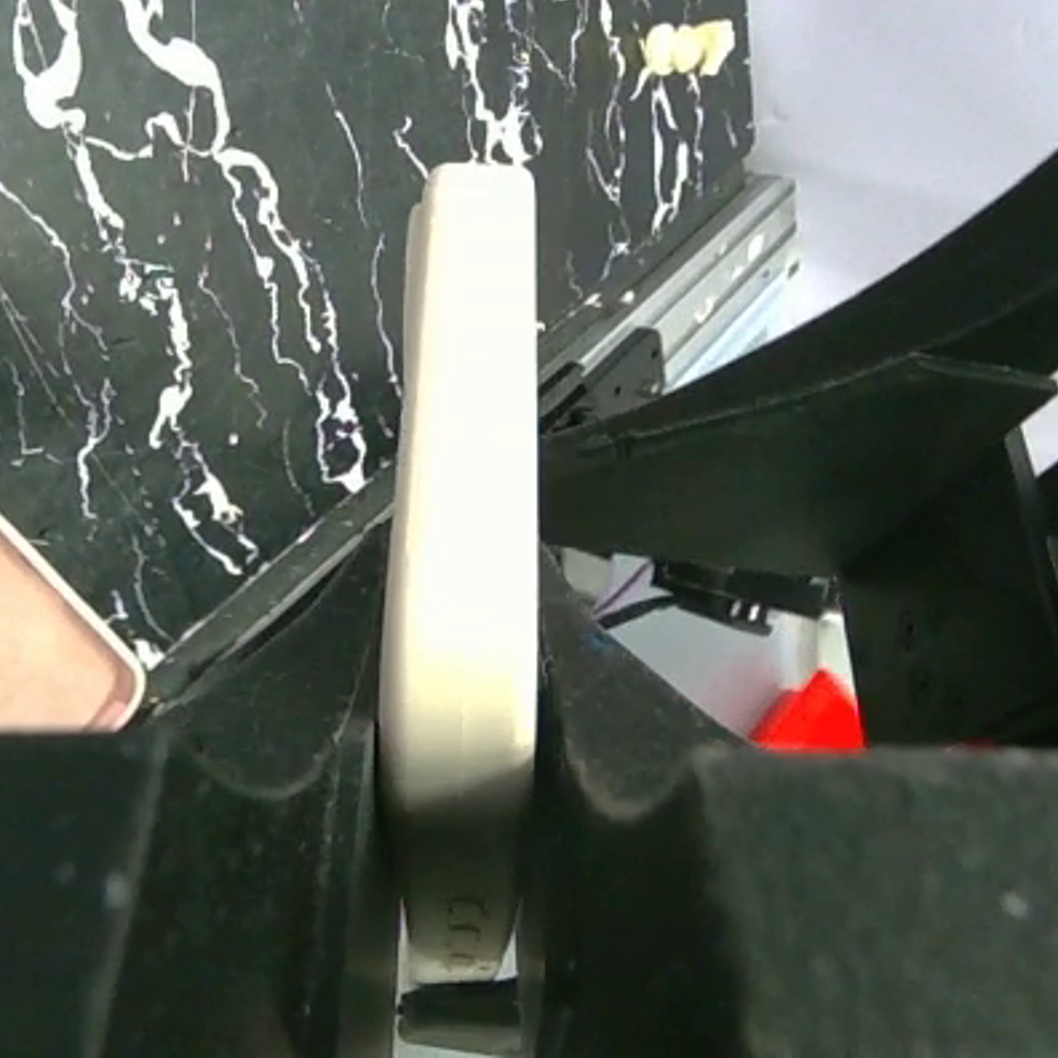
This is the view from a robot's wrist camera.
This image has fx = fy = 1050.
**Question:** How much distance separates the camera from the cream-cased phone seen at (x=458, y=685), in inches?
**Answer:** Looking through the camera, the cream-cased phone seen at (x=458, y=685) is about 3.1 inches away.

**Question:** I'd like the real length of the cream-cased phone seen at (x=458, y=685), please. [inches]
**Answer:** The overall length of the cream-cased phone seen at (x=458, y=685) works out to 3.1 inches.

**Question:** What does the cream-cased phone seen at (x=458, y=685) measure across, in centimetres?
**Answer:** For the cream-cased phone seen at (x=458, y=685), the width is 1.1 centimetres.

